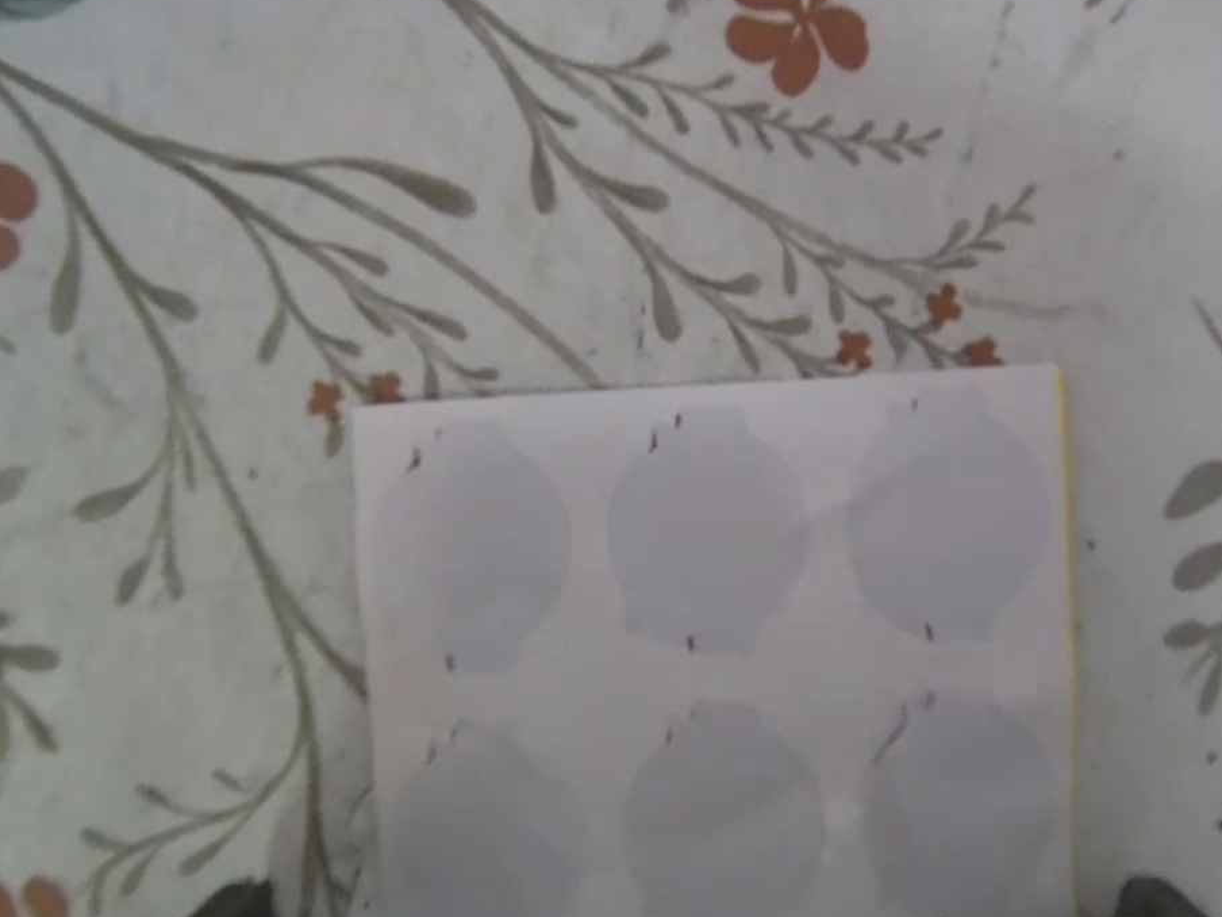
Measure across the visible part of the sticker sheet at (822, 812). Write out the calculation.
Physical size: about 7.3 cm
Opposite edges: (376, 836), (1073, 799)
Size in pixels = sqrt((1073 - 376)^2 + (836 - 799)^2) = 698 px
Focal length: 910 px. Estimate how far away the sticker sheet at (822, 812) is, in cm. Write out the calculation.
Depth = focal length * physical size / size in pixels = 910 * 7.3 / 698 = 9.5 cm
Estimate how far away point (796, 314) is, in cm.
9.4
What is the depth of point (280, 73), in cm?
9.4
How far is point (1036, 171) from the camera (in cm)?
9.3
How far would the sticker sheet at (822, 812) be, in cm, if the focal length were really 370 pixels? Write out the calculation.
Depth = focal length * physical size / size in pixels = 370 * 7.3 / 698 = 3.9 cm
